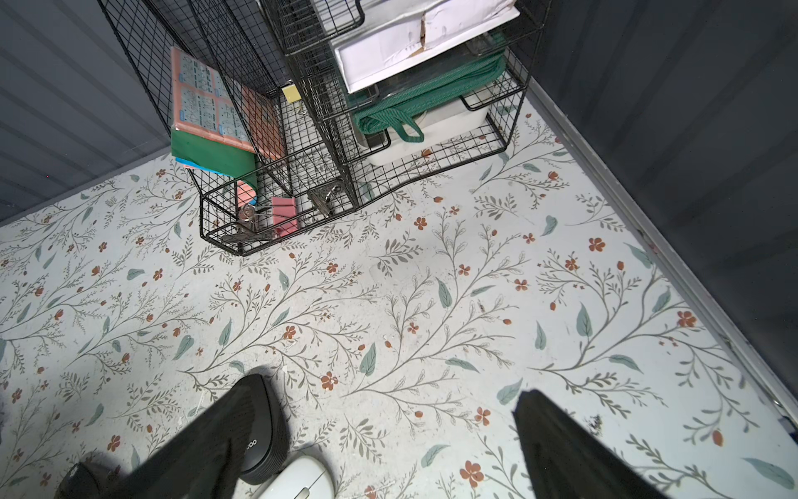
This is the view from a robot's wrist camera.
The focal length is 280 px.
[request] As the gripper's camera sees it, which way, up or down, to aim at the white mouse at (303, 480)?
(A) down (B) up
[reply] A
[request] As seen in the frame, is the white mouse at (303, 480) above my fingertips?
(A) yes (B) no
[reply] B
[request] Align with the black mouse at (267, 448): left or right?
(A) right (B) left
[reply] B
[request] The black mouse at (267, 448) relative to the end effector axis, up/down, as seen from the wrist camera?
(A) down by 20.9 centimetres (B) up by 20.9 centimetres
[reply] A
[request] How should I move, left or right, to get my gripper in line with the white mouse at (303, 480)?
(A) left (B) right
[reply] A
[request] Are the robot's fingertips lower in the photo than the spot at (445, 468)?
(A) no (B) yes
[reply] A
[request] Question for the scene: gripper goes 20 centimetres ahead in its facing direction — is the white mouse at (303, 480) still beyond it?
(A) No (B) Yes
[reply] A
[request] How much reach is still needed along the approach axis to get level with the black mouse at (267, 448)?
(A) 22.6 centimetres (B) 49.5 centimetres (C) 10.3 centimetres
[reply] C
